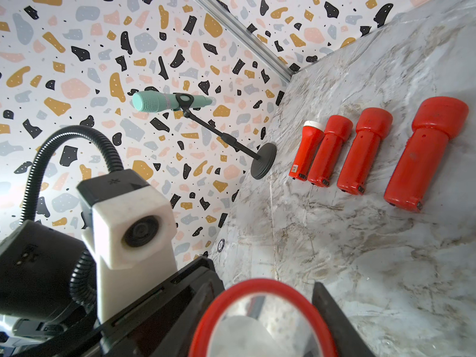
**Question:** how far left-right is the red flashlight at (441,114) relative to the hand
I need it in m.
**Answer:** Probably 0.192 m right.

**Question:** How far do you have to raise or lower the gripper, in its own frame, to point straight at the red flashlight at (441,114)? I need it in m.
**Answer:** It's 0.049 m up.

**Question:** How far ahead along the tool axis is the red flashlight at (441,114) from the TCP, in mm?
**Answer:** Roughly 163 mm ahead of the tips.

